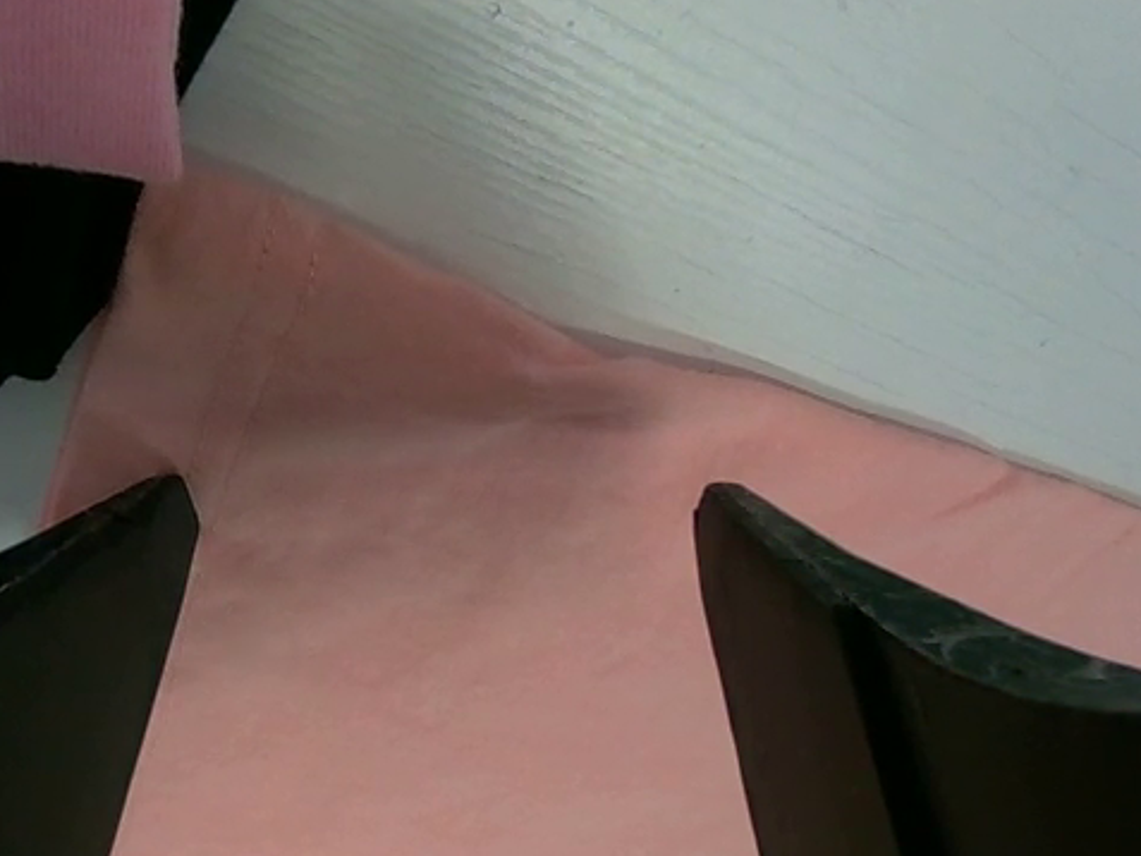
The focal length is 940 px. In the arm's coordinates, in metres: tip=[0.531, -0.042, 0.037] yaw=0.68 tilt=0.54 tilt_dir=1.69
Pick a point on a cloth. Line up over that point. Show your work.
Cloth: pixel (438, 740)
Spot straight below the gripper: (417, 461)
Error right in the picture ≈ 0.003 m
Error up in the picture ≈ -0.067 m
Picture right, in the arm's axes = (cos(yaw), sin(yaw)) = (cos(0.68), sin(0.68)) = (0.778, 0.629)
Picture up, in the arm's axes = (-sin(yaw), cos(yaw)) = (-0.629, 0.778)
Move = error right · picture right + error up · picture up = 0.003 · (0.778, 0.629) + (-0.067) · (-0.629, 0.778) = (0.044, -0.050) m
New position = tip + move = (0.531, -0.042) + (0.044, -0.050) = (0.575, -0.092) m
Distance to move = √(0.044² + (-0.050)²) = 0.067 m
Lined up before moving (within 0.02 m)? 0.067 ≥ 0.02, so no
